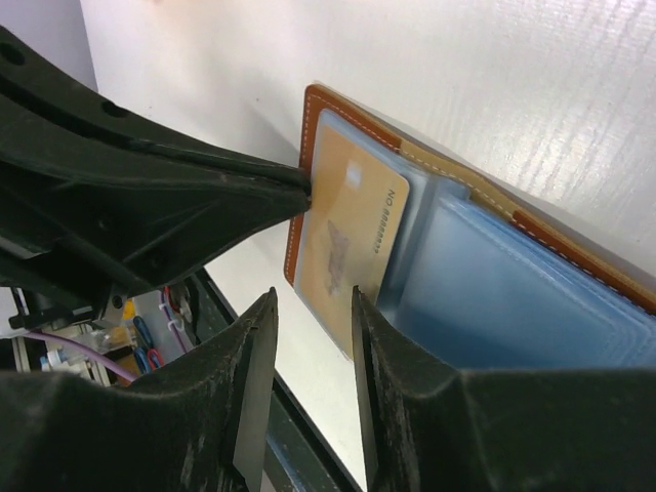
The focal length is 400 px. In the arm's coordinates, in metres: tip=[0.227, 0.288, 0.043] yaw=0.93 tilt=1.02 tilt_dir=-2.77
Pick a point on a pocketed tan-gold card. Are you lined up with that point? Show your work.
Pocketed tan-gold card: at (352, 220)
Going straight down, the gripper lands at: (356, 285)
Gap right in the picture: about -0.003 m
Gap up in the picture: about 0.026 m
Picture right, in the arm's axes = (cos(yaw), sin(yaw)) = (cos(0.93), sin(0.93)) = (0.598, 0.802)
Picture up, in the arm's axes = (-sin(yaw), cos(yaw)) = (-0.802, 0.598)
Move = gap right * picture right + gap up * picture up = -0.003 * (0.598, 0.802) + 0.026 * (-0.802, 0.598) = (-0.023, 0.013) m
New position = tip + move = (0.227, 0.288) + (-0.023, 0.013) = (0.204, 0.301) m
Length of the move = sqrt((-0.023)^2 + 0.013^2) = 0.026 m
Lined up (within 0.02 m)? 0.026 >= 0.02, so no
